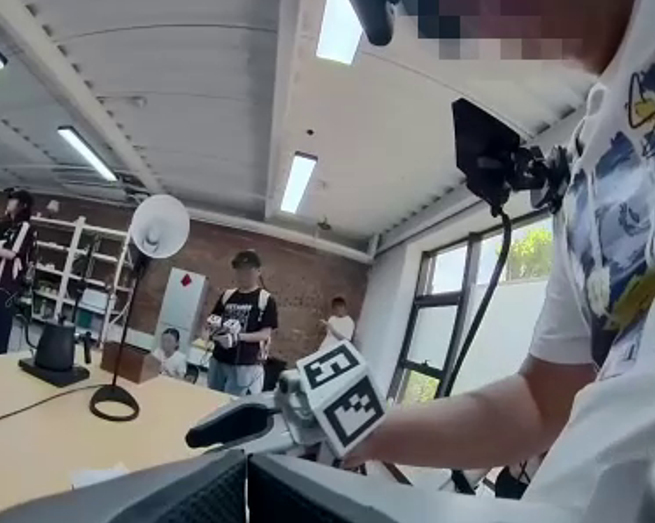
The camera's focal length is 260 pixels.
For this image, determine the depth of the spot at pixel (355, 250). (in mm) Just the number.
4463
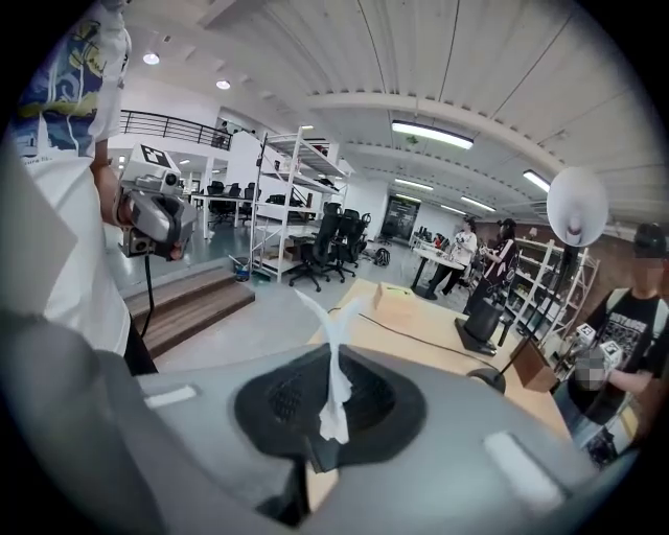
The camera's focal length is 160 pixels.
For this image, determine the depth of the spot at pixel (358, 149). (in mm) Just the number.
3337
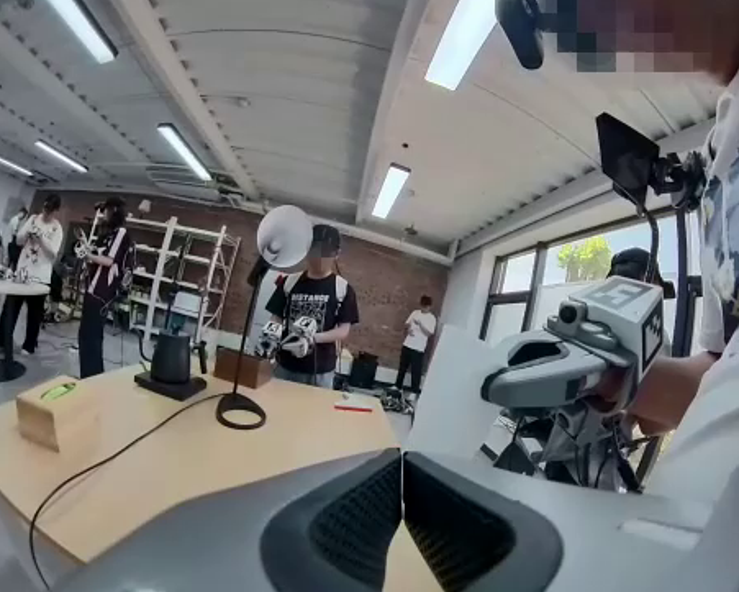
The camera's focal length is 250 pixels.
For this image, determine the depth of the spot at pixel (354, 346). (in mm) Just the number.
4228
